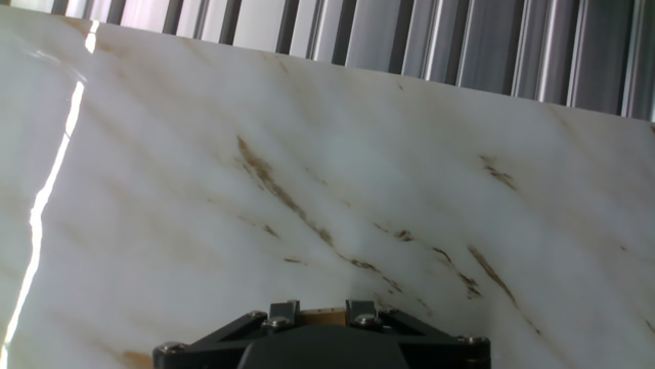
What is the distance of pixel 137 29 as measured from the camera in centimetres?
32.4

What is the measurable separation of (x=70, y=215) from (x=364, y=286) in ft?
0.663

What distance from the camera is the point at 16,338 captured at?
0.302 m

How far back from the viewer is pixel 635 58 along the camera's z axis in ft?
1.060

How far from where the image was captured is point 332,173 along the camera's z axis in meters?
0.313

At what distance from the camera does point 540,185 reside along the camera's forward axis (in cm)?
31.1

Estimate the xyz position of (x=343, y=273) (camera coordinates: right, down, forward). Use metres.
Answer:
(0.009, 0.062, 0.307)

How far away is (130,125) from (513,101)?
0.262m

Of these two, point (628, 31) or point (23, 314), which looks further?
point (628, 31)

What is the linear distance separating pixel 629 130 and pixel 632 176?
0.103 feet

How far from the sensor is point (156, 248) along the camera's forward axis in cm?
30.8

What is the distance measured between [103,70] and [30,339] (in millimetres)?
185

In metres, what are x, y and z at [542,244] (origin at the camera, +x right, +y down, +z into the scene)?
(0.140, 0.043, 0.307)

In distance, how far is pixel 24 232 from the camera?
0.309 m

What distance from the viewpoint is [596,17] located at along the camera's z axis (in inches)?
12.84

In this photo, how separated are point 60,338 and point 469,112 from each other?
30.9 cm

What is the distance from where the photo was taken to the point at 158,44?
323 mm

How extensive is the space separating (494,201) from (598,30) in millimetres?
143

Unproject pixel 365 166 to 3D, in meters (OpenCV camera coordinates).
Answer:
(0.024, -0.009, 0.313)
